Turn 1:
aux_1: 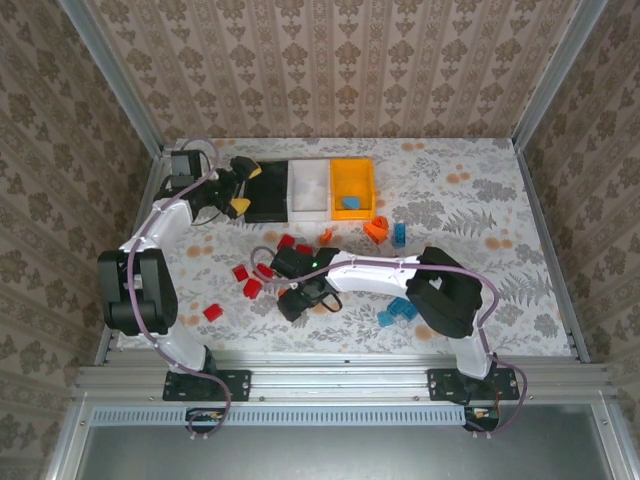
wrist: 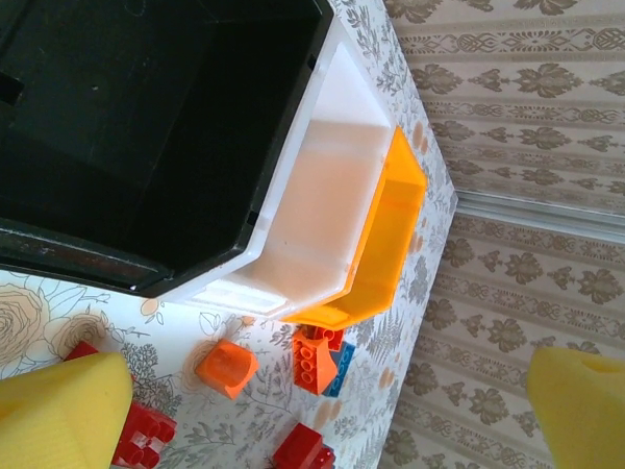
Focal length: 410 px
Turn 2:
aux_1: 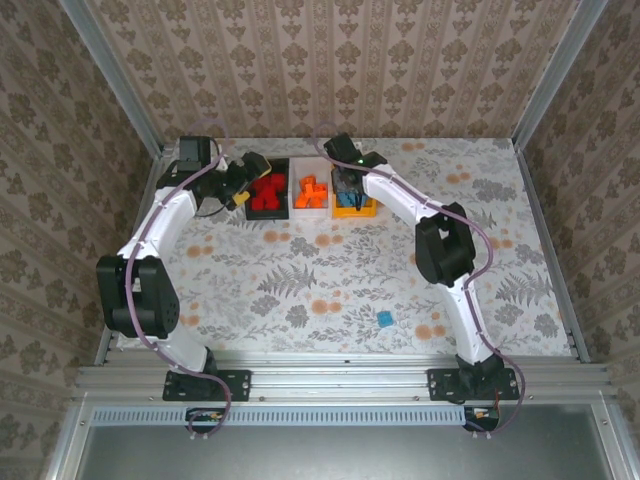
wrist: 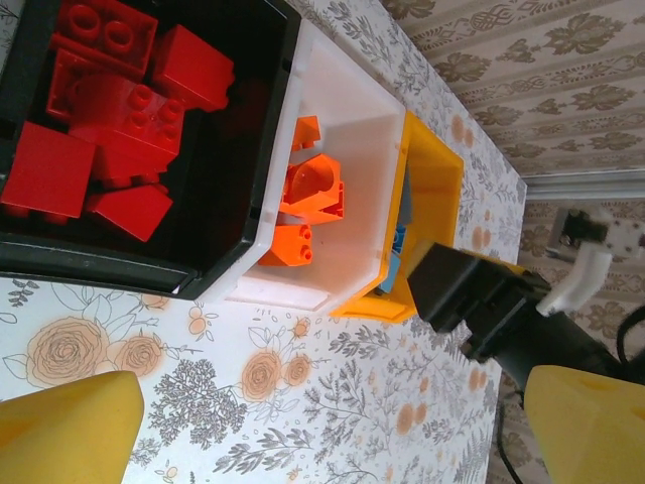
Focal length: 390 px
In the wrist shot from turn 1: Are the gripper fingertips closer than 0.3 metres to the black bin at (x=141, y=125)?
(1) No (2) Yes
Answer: (2) Yes
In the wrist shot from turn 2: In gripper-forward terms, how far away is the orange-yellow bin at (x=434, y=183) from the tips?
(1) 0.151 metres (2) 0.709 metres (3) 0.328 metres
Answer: (3) 0.328 metres
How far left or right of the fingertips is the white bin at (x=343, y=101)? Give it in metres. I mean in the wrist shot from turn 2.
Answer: Right by 0.010 metres.
